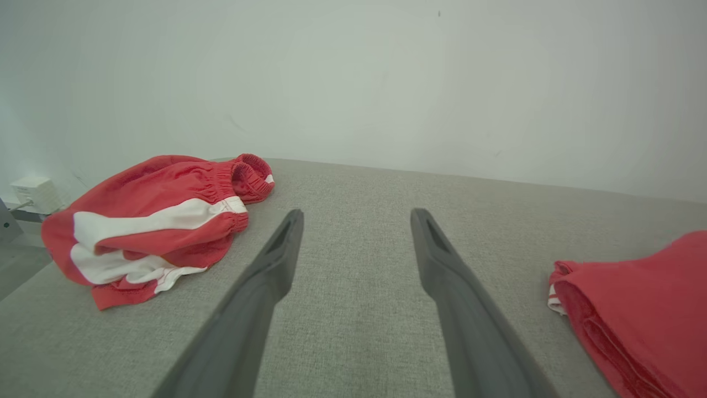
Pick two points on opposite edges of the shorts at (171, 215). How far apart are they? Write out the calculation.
Actual size ≈ 22.9 cm
Edges: (63, 274), (267, 164)
Size in the image = √((267 - 63)² + (274 - 164)²) = 232 px
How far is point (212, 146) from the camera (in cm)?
61.4
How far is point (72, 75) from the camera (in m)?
0.555
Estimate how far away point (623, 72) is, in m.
0.485
